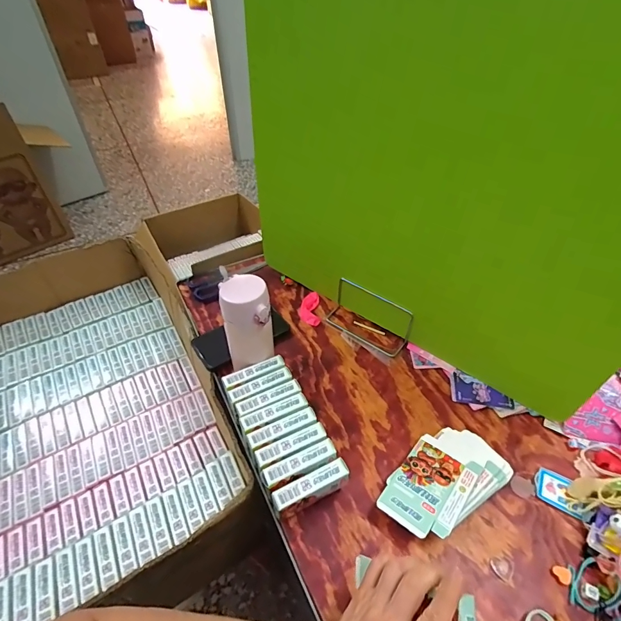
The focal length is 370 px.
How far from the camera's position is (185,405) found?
0.733 metres

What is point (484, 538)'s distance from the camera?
1.509ft

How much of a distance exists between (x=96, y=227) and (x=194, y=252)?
1.053 metres

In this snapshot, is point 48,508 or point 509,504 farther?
point 48,508

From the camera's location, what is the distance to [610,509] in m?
0.442

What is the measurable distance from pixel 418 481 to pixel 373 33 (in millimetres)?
665

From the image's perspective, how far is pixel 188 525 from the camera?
518 millimetres

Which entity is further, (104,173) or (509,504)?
(104,173)

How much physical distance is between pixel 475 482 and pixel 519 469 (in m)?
0.087

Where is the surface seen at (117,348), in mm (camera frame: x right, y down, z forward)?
(-427, 84, 826)

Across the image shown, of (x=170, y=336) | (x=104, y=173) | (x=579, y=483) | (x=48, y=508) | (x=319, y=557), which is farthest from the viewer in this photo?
(x=104, y=173)

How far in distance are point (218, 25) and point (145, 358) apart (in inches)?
79.70

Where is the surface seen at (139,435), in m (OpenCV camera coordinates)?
(-0.316, 0.231, 0.691)

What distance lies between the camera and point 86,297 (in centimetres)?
93.5

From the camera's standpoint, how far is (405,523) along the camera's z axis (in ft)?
1.455

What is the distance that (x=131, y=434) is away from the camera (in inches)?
27.20

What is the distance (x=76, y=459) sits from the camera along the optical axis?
2.186ft

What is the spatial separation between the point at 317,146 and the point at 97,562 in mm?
727

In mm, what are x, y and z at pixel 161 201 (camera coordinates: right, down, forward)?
(-843, -618, 2109)

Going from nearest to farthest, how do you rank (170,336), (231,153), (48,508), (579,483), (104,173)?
(579,483)
(48,508)
(170,336)
(104,173)
(231,153)

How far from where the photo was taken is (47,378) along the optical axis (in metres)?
0.778

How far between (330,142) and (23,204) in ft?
5.335

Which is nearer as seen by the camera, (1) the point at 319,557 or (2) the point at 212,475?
(1) the point at 319,557
